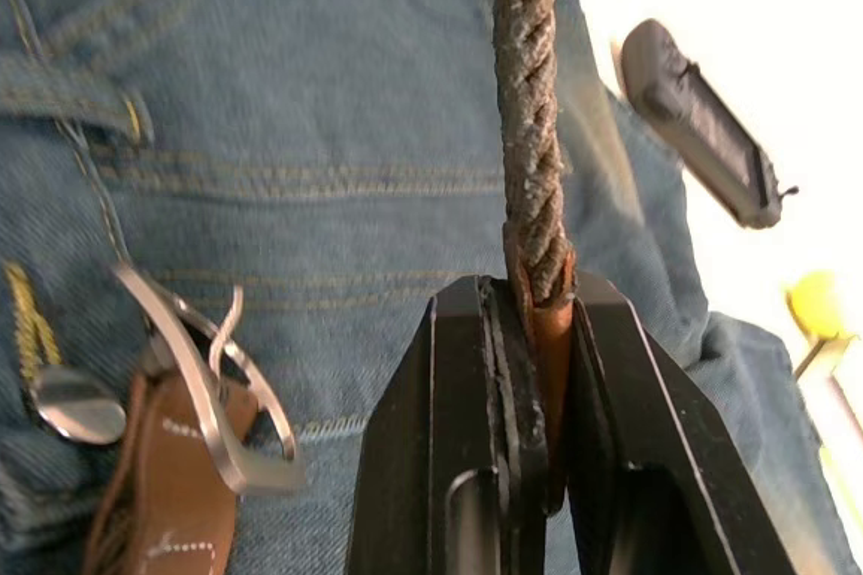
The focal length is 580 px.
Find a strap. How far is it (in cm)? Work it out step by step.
Position in the image: (163, 529)
Opposite edges: (104, 494), (233, 527)
Size in the image = √((233 - 104)² + (527 - 494)²) = 133 px
Physical size ≈ 2.2 cm
Distance = focal length × physical size / size in the image = 580 × 2.2 / 133 = 9.6 cm
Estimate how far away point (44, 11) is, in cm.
12.6
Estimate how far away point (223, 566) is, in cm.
10.3
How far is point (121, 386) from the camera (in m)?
0.110
